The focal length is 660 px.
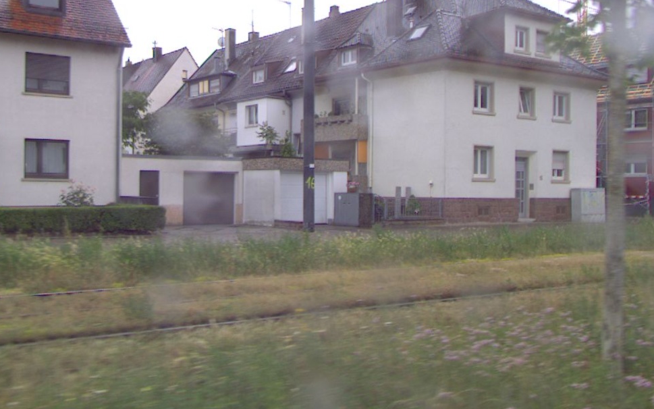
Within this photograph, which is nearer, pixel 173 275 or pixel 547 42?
pixel 173 275

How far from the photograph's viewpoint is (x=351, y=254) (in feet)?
45.0

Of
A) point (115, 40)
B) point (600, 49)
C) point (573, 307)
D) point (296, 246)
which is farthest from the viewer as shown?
point (115, 40)

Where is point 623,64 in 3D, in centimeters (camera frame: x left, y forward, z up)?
(-178, 436, 82)

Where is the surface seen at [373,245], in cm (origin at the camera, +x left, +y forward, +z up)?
(-93, 1425, -81)

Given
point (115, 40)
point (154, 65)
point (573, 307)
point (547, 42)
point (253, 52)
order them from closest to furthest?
point (573, 307) < point (115, 40) < point (547, 42) < point (253, 52) < point (154, 65)

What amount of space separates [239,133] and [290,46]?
22.7 feet

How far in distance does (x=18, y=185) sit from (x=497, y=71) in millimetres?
21132

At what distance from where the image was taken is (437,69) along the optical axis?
29.1 metres

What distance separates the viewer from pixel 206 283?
32.9 feet

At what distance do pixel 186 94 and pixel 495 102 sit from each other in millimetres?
22756

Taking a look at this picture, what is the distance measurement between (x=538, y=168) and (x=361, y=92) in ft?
29.3

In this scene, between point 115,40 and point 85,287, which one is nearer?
point 85,287

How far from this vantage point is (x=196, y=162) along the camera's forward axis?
84.2 feet

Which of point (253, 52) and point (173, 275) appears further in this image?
point (253, 52)

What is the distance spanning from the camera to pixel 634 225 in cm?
2163

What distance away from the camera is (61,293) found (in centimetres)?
870

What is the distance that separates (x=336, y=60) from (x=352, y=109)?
5.15 meters

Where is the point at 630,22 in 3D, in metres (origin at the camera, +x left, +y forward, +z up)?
(-1.88, 4.51, 1.11)

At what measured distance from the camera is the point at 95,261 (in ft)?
34.7

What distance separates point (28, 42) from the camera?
20.7 m

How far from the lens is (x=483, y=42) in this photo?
31.5 metres

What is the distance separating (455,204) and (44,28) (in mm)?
17967
